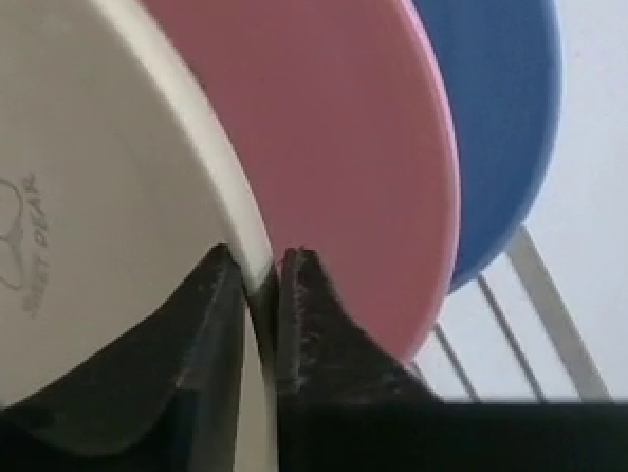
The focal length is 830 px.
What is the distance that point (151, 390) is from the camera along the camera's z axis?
8.4 centimetres

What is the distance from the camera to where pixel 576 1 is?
603 mm

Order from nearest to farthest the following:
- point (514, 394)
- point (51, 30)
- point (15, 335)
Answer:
1. point (51, 30)
2. point (15, 335)
3. point (514, 394)

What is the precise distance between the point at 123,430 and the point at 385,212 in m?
0.13

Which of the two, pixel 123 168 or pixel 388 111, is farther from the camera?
pixel 388 111

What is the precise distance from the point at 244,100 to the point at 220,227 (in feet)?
0.21

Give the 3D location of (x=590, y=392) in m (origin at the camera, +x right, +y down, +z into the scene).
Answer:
(0.179, 0.101, 0.550)

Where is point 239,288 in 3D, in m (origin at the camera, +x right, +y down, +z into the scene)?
(-0.012, 0.008, 0.136)

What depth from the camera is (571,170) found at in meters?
0.57

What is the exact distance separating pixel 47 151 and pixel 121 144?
2.1cm

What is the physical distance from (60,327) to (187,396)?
0.373 feet

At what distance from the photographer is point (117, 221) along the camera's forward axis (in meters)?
0.17

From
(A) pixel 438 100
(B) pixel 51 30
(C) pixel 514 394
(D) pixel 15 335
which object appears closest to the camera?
(B) pixel 51 30

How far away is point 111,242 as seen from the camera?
0.567ft

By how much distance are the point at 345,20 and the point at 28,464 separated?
5.80 inches

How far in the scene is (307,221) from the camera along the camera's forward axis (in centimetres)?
20.9

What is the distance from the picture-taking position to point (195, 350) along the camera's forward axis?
97 millimetres

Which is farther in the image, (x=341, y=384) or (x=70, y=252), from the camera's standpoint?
(x=70, y=252)

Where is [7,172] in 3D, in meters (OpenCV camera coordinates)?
(-0.066, -0.014, 0.177)

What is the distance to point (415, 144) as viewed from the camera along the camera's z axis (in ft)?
0.60

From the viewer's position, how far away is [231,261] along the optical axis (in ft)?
0.44

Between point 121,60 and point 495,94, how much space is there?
0.12 m

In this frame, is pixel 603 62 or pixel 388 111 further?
pixel 603 62
